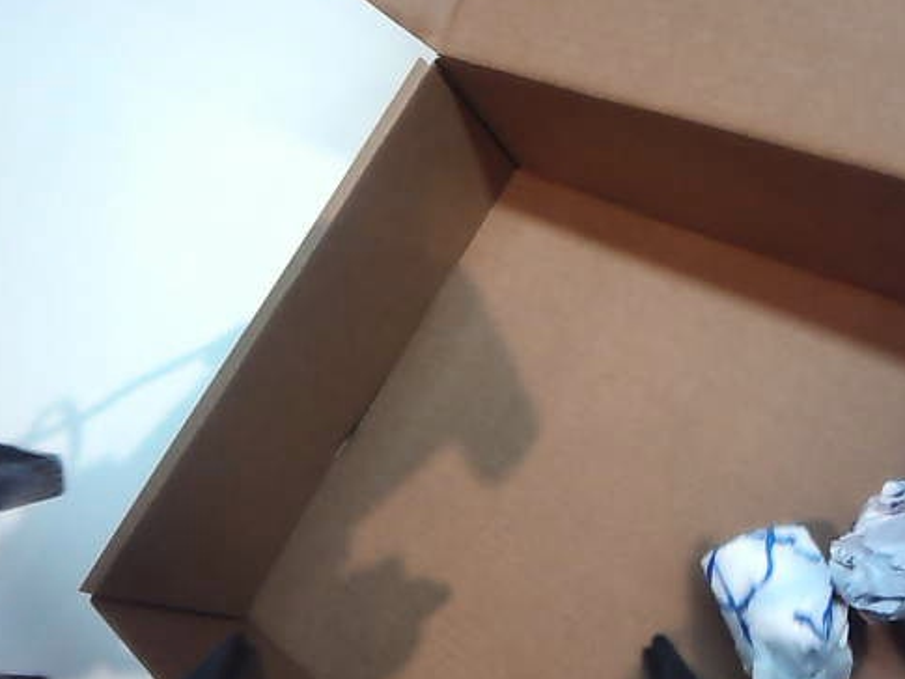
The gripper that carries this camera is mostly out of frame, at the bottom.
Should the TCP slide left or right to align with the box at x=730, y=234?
right
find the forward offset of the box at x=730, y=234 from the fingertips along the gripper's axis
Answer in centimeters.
17.5 cm
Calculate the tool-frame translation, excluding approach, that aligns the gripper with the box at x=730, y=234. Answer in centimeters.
right 6.4 cm, down 2.6 cm
